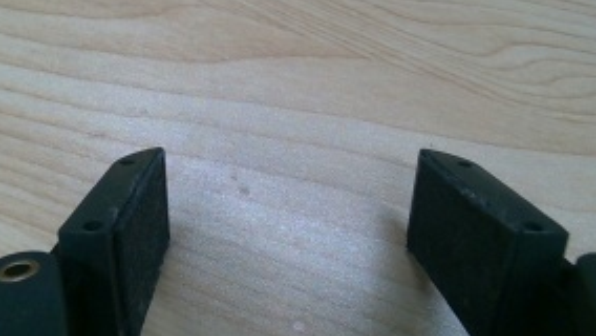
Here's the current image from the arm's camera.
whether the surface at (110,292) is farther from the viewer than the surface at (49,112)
No.
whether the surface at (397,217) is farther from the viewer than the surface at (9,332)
Yes.
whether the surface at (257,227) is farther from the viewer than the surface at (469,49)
No.
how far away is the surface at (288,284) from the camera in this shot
10.8 centimetres.
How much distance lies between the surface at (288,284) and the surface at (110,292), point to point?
5.0 centimetres.
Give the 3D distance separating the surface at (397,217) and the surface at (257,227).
3.6 centimetres.
